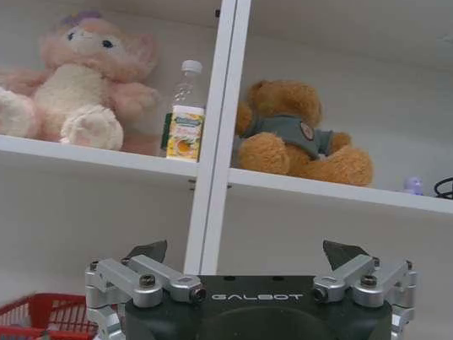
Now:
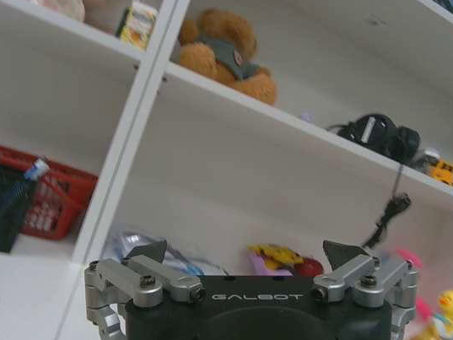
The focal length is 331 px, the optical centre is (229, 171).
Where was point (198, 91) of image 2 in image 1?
[273, 191]
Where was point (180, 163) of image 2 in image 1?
[263, 266]
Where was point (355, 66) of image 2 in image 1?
[445, 96]
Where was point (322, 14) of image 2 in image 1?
[389, 50]
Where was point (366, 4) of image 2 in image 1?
[449, 23]
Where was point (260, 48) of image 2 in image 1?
[325, 108]
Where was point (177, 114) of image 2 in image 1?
[247, 209]
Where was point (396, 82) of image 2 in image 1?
out of view
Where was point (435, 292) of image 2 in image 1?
out of view
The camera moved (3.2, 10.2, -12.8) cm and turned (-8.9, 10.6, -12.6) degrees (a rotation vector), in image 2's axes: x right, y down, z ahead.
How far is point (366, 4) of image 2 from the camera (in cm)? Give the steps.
In image 1: (449, 23)
Lens distortion: small
With the camera's turn undone = (449, 23) rotated by (8.9, -10.6, 12.6) degrees = (412, 22)
Parallax in x = 412 - 366 = 46 px
Pixels from centre = 412 - 229 = 183 px
Depth = (focal length * move right - pixels from centre * move ahead) / parallax = (331 * 3.2 - 183 * (-12.8)) / 46 = (1059.2 - (-2342.4)) / 46 = 3401.6 / 46 = 73.9 cm
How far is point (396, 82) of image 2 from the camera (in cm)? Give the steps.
In image 1: out of view, so can't triangulate
Depth ≈ 94.0 cm
